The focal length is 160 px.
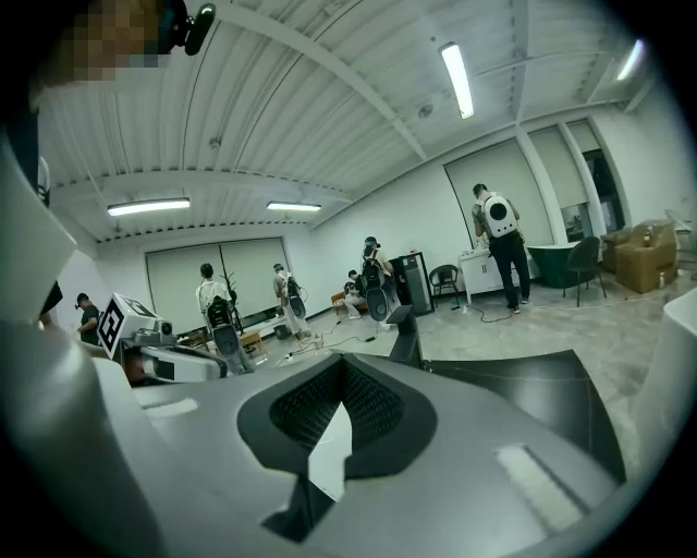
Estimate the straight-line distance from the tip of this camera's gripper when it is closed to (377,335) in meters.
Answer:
2.446

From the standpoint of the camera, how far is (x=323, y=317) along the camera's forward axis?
423.6cm

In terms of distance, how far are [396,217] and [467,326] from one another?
8.327 feet

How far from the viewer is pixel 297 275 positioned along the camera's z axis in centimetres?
462.0

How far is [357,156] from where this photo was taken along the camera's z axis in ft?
7.871

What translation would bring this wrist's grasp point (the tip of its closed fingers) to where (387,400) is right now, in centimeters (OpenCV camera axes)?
(2.5, 0.6, -4.0)

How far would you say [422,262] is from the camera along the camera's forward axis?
8.273ft

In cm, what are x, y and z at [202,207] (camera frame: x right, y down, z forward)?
(-263.8, -124.6, 226.8)

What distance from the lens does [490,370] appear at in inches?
10.68

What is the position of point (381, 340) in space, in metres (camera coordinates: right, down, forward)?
(0.456, 0.875, 2.152)

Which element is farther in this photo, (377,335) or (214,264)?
(214,264)

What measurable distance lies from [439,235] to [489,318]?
5.906ft

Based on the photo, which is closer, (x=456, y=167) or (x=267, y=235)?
(x=456, y=167)

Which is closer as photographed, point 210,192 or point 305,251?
point 210,192

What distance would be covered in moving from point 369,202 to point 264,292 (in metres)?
3.507

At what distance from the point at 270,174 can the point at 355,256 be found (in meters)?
2.703

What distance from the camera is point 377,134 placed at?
1.942m

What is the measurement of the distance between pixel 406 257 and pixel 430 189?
61.27 inches

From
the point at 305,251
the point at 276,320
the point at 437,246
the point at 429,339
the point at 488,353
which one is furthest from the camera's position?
the point at 305,251

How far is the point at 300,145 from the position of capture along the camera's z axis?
1.829 m

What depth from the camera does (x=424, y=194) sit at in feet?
9.514

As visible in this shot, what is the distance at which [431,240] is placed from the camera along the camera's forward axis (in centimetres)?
299.7

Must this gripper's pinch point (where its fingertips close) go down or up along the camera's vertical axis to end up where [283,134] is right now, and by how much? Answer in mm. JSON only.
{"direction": "up", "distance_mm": 1772}

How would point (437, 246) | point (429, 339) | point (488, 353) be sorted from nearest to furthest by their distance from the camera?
1. point (488, 353)
2. point (429, 339)
3. point (437, 246)

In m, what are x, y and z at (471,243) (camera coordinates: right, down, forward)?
(2.219, -0.600, 2.560)

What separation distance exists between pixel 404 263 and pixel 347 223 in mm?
2220

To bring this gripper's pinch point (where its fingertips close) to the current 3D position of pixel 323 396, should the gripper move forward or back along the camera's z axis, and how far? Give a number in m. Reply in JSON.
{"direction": "back", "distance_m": 0.028}
